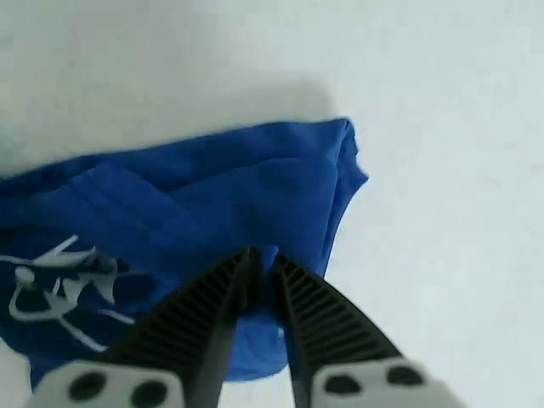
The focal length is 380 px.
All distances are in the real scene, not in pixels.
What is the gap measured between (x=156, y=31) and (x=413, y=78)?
0.131 m

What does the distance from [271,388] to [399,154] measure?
159mm

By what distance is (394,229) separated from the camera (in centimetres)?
21.6

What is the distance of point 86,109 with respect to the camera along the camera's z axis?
0.633 ft

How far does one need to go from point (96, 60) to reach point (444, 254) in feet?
0.695

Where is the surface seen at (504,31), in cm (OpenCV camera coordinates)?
(11.4, -8.8, 19.6)

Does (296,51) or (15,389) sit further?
(15,389)

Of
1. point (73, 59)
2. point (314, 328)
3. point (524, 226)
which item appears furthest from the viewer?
point (524, 226)

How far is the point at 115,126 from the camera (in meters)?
0.196

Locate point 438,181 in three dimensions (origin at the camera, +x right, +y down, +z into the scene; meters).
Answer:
(0.086, -0.013, 0.211)

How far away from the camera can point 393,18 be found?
19.2cm

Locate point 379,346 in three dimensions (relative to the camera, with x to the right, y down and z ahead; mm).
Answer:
(22, 32, 87)

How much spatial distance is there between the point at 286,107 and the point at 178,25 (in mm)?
65

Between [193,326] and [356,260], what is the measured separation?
140mm

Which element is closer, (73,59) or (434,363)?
(73,59)

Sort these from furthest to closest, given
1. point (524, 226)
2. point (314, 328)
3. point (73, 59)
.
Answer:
1. point (524, 226)
2. point (73, 59)
3. point (314, 328)

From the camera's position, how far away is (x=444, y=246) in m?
0.220

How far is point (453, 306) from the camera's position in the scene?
22.9 centimetres

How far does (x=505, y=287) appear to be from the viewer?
0.747 ft

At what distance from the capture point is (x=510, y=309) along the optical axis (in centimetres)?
23.1

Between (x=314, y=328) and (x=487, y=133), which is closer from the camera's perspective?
(x=314, y=328)

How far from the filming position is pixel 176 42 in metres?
0.189

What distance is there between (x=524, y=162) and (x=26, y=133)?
262mm
